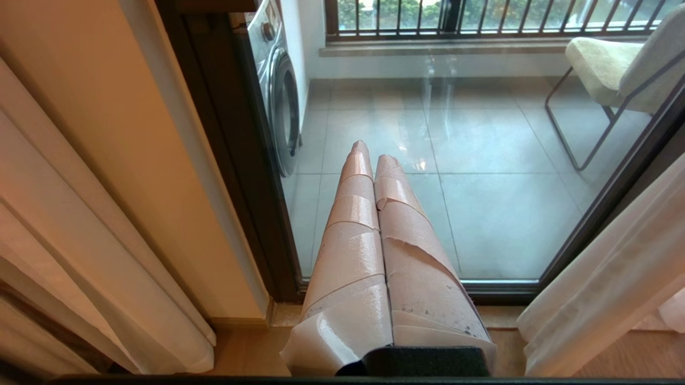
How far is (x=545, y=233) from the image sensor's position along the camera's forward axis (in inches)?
40.26

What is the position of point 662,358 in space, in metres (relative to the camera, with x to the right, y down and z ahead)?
(1.047, 0.521, 1.129)

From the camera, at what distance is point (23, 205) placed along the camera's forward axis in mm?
535

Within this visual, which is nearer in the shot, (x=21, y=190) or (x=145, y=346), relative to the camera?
(x=21, y=190)

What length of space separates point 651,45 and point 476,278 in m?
0.84

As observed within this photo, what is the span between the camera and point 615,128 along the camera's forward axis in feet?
2.42

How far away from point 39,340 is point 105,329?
0.538 feet

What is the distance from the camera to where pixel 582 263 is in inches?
35.19

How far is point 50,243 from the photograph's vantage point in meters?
0.60

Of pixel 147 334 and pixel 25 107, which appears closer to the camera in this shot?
pixel 25 107

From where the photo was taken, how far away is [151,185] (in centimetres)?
69.7

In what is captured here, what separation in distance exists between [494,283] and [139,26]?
124.6 centimetres

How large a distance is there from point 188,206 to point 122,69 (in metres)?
0.31

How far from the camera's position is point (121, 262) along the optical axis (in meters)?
0.72

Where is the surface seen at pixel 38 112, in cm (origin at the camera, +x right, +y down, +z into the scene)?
(-46.1, -13.1, 52.9)

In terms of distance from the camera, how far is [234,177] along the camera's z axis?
79.7cm
